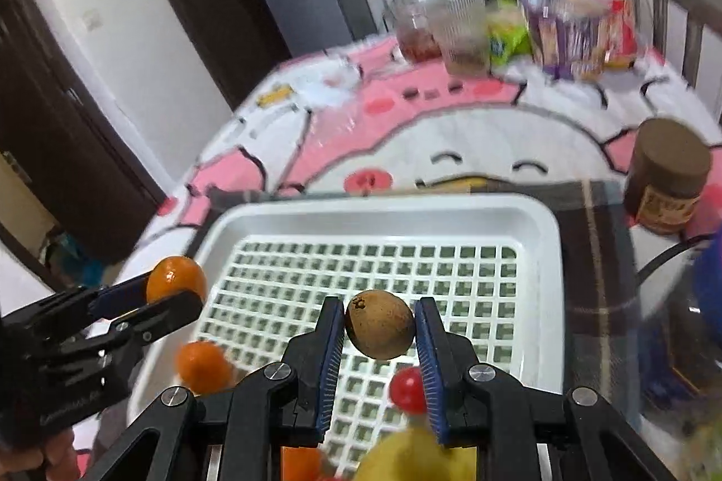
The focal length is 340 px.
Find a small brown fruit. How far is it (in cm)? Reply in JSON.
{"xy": [380, 323], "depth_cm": 11.0}
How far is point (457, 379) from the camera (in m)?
0.074
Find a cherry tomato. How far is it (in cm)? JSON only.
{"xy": [405, 389], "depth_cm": 17.5}
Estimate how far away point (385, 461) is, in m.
0.121
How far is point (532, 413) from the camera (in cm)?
6.1
